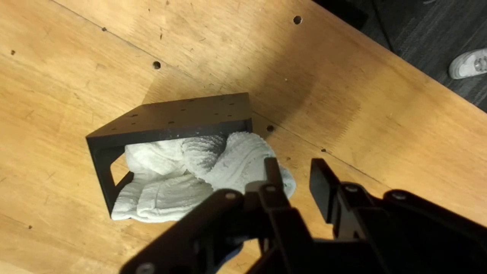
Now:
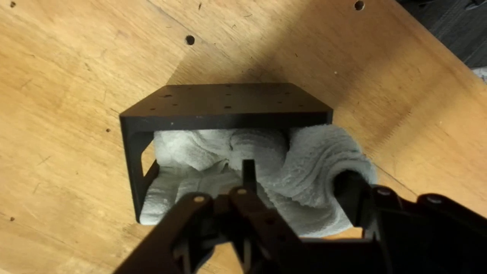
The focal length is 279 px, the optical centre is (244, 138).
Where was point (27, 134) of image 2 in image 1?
[35, 156]
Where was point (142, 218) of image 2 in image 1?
[113, 215]
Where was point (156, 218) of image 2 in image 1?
[124, 214]
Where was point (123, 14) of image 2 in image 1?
[100, 50]
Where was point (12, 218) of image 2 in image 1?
[30, 226]
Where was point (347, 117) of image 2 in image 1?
[303, 117]
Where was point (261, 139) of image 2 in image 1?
[202, 145]
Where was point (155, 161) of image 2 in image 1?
[129, 169]
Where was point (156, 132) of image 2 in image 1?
[125, 146]
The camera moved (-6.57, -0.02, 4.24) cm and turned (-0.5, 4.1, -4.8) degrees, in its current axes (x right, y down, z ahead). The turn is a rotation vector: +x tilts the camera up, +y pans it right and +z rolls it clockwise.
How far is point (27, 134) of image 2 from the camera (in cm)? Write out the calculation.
In image 1: (35, 156)
Lens distortion: small
Corrected for the turn = (35, 156) rotated by (0.5, -4.1, 4.8) degrees = (1, 135)
Disparity in x = 1 − 27 = -26 px
Pixels from centre = 1 − 244 = -243 px
Depth = (focal length × move right − pixels from centre × move ahead) / disparity = (279 × (-6.57) − (-243) × 4.24) / (-26) = (-1833.03 − (-1030.32)) / (-26) = -802.71 / (-26) = 30.9 cm
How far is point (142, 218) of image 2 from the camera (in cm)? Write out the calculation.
In image 1: (113, 215)
Lens distortion: small
Corrected for the turn = (113, 215) rotated by (0.5, -4.1, 4.8) degrees = (82, 203)
Disparity in x = 82 − 142 = -60 px
Pixels from centre = 82 − 244 = -162 px
Depth = (focal length × move right − pixels from centre × move ahead) / disparity = (279 × (-6.57) − (-162) × 4.24) / (-60) = (-1833.03 − (-686.88)) / (-60) = -1146.15 / (-60) = 19.1 cm
